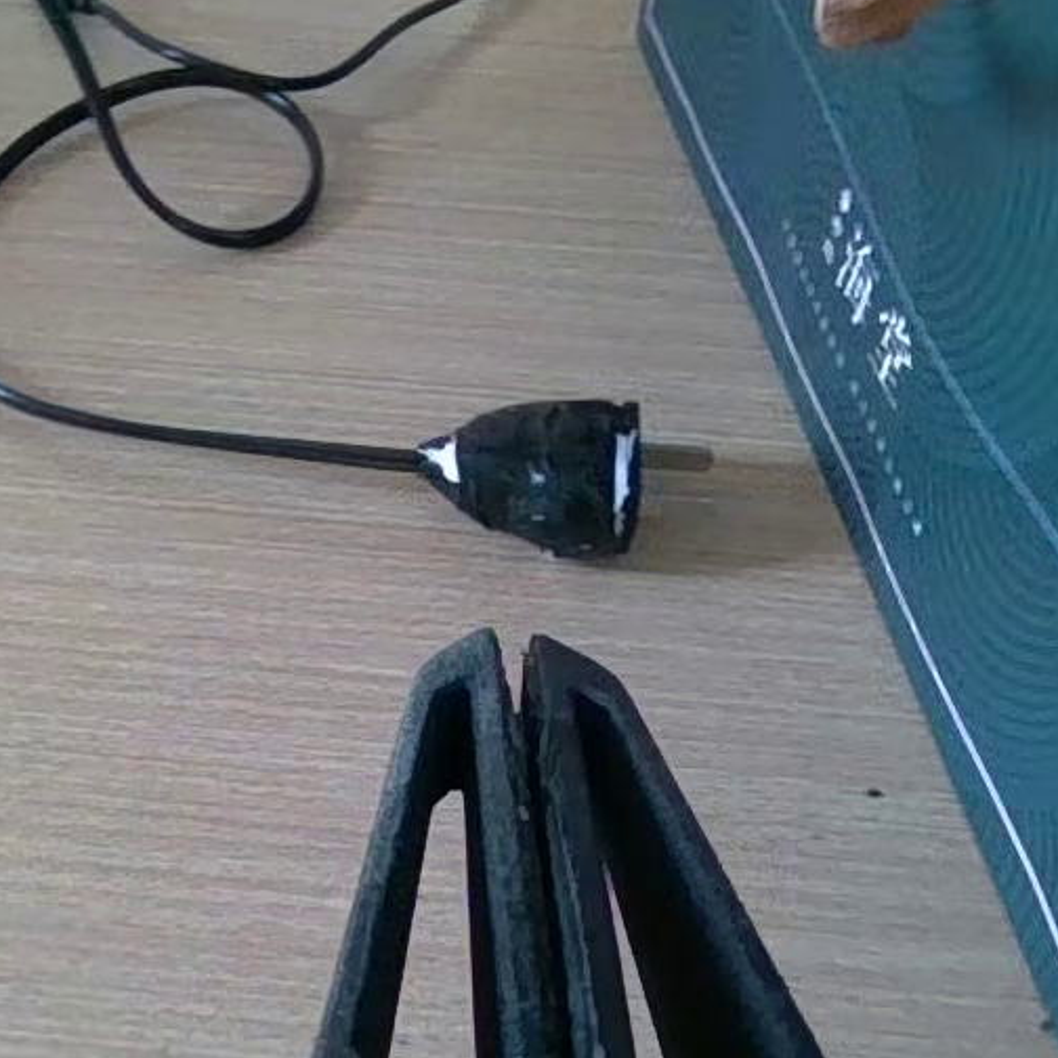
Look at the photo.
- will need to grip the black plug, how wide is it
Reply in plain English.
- The black plug is roughly 2.7 centimetres across.
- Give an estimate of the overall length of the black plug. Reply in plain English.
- Lengthwise, the black plug comes in at around 4.2 centimetres.
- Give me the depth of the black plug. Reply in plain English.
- The distance between the lens and the black plug is 25.7 centimetres.
